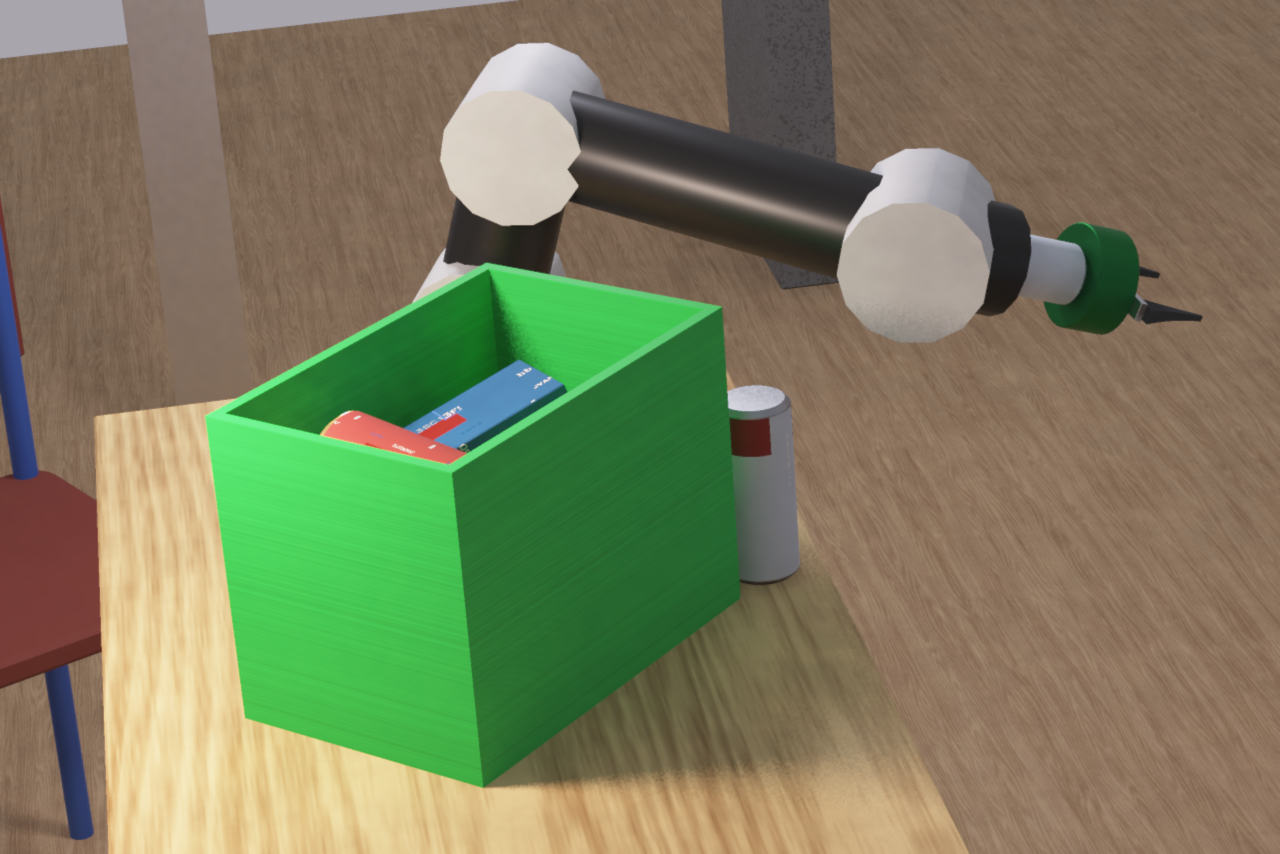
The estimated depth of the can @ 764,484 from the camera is 2.32 m.
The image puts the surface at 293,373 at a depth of 2.19 m.
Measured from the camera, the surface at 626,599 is 2.22 m away.
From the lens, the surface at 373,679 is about 2.14 m away.
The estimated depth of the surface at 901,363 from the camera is 5.02 m.
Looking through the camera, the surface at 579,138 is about 2.50 m away.
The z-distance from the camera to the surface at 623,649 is 2.22 m.
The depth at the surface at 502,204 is 2.53 m.
